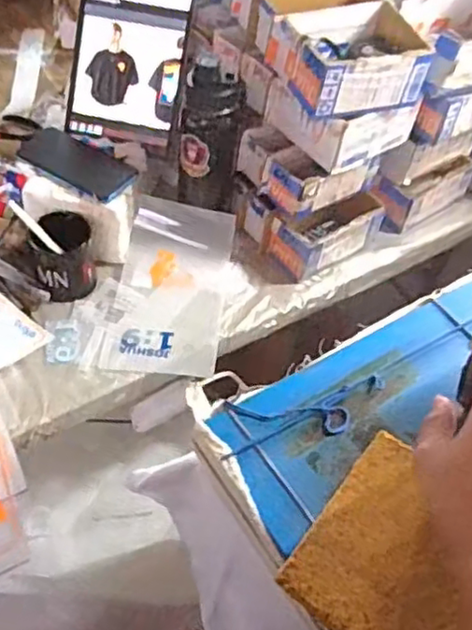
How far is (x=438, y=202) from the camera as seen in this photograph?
1106 mm

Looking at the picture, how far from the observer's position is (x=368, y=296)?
1.368m

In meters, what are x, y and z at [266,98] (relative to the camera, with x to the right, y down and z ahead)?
(0.042, -0.299, 0.911)

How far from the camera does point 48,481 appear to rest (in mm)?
1067

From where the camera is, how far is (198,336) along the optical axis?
913 mm

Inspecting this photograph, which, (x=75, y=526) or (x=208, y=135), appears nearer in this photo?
(x=208, y=135)

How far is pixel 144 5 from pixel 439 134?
463 millimetres

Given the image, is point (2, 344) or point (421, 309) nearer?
point (421, 309)

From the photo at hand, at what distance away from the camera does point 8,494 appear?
790 millimetres

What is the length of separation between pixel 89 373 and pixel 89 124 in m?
0.387

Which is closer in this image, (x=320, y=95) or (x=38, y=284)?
(x=320, y=95)

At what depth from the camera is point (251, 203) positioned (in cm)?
98.9

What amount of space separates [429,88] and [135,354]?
52.3cm

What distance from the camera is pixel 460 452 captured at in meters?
0.374

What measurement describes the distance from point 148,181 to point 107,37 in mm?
225

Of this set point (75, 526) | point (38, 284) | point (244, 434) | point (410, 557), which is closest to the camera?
point (410, 557)

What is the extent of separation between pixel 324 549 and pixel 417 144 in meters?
0.652

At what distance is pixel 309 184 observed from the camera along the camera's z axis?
89.0 centimetres

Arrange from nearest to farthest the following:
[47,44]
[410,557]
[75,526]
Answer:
[410,557] → [75,526] → [47,44]

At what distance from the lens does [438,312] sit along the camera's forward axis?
708 mm

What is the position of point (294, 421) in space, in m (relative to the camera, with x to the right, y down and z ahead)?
(0.053, 0.097, 0.600)

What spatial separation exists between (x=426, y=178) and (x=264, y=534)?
71.6 cm

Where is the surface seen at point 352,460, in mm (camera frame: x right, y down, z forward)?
(103, 128, 581)
